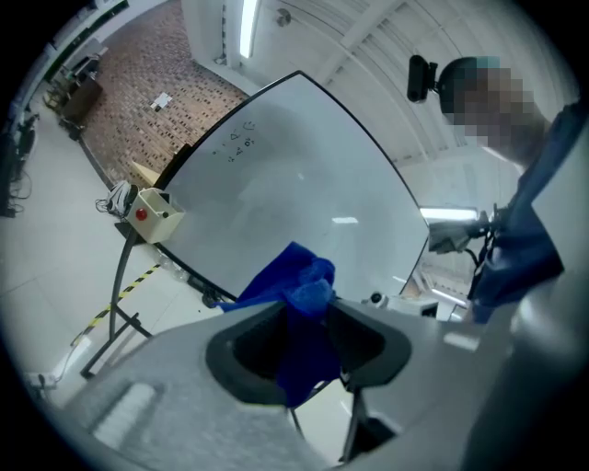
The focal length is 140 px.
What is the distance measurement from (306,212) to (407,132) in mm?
1874

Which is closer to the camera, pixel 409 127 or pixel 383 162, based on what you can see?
pixel 383 162

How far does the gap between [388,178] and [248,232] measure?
68.1 centimetres

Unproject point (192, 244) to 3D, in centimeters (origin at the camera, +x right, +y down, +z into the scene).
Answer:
(-32.9, 2.4, 37.0)

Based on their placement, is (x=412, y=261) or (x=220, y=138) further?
(x=412, y=261)

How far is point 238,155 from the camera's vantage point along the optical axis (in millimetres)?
386

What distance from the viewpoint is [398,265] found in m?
0.693

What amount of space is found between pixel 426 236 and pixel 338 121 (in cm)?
91.5

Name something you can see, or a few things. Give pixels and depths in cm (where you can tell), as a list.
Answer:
- whiteboard [304, 176]: 46.4 cm
- cloth [294, 286]

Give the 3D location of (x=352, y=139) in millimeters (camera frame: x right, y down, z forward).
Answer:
(223, -416, 513)

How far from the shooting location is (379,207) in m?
0.596

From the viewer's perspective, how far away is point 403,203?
65.5 cm

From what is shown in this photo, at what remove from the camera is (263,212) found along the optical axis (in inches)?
17.05

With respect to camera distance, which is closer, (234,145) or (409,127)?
(234,145)

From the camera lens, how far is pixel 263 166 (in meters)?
0.416

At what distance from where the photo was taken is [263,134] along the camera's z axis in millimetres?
401

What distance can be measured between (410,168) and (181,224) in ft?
8.047

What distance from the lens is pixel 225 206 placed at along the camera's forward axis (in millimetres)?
393
